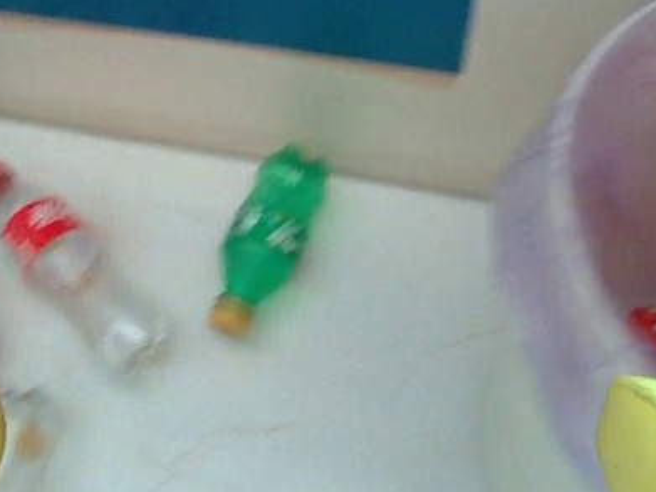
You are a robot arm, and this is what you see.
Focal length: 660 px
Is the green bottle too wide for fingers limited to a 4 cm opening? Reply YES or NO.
YES
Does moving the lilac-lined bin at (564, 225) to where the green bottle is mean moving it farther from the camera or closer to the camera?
farther
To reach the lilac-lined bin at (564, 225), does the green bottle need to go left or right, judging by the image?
right
